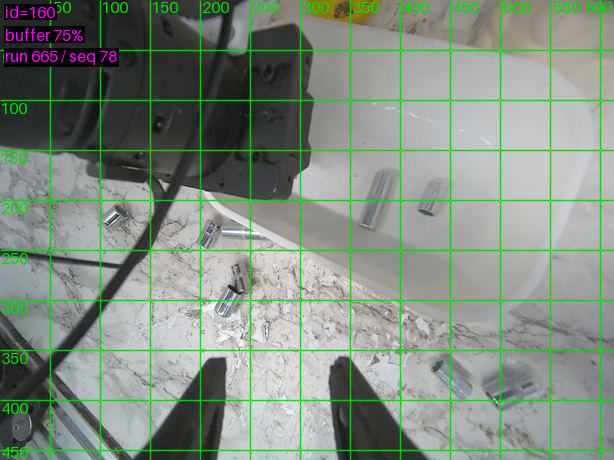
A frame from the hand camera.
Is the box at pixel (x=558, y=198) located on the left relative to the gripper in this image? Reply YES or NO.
NO
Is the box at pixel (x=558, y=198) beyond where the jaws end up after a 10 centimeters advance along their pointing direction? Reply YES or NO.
NO
